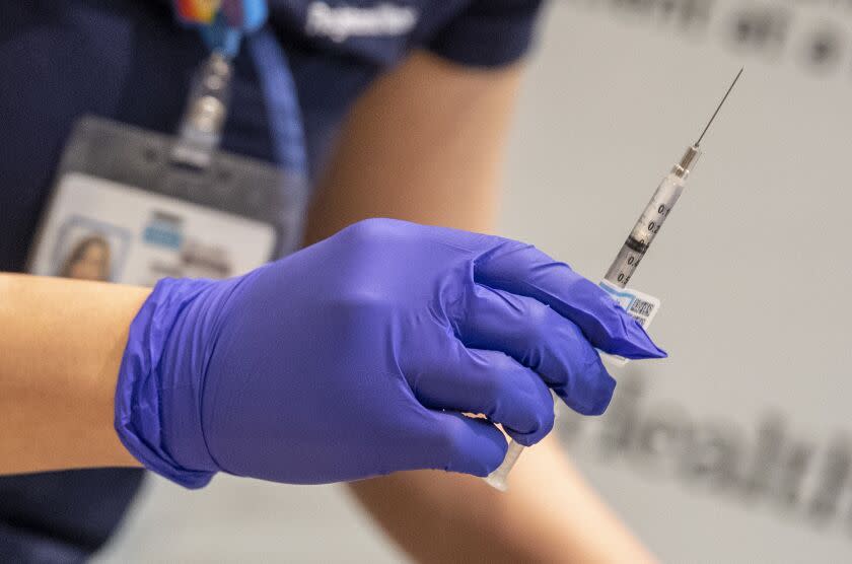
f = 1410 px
Estimate how far the badge clip at pixel 204,114 lies from the purple nitrile glove at pixel 367,357 in the physical scene. -> Around 17.9 cm.
what is distance of the syringe to the camera -> About 41.6 cm from the camera.
Now determine: the badge clip or the purple nitrile glove, which is farther from the camera? -> The badge clip, I'd say.
Give me the depth of the id badge. -> Estimated at 53.0 cm.
